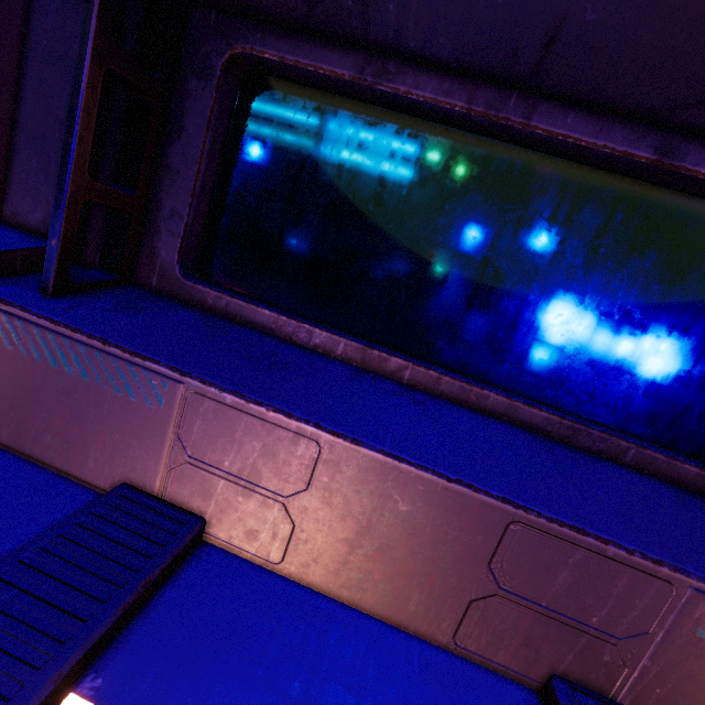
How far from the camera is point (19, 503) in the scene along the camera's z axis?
1.36 metres

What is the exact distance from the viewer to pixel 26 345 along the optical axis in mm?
1491

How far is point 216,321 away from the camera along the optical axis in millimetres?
1831

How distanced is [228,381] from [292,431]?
33 centimetres

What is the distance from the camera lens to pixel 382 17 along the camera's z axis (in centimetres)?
142

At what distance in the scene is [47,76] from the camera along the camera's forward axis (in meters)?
1.74

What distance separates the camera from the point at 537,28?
1.26 metres

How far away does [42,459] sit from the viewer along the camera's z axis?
5.14 ft

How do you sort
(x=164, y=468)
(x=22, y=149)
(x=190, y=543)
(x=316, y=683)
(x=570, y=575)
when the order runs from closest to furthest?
(x=316, y=683), (x=570, y=575), (x=190, y=543), (x=164, y=468), (x=22, y=149)

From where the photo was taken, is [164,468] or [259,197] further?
[259,197]

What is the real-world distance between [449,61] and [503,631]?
7.52 feet

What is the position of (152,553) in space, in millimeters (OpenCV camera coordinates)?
(-701, 705, 1236)

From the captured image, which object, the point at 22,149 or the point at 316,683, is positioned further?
the point at 22,149

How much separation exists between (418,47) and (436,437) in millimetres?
1647

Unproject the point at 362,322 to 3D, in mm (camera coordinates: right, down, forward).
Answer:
(58, -168, 1951)

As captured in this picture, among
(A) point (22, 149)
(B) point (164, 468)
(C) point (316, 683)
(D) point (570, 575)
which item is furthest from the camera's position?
(A) point (22, 149)

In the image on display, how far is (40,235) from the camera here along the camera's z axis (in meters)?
1.88

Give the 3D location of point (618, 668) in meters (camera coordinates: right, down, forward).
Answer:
(0.95, 1.13, 1.26)

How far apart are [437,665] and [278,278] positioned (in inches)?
73.7

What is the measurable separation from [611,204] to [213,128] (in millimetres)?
1995

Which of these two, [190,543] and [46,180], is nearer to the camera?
[190,543]

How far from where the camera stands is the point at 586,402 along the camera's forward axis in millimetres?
1815

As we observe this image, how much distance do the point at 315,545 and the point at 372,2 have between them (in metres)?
2.15
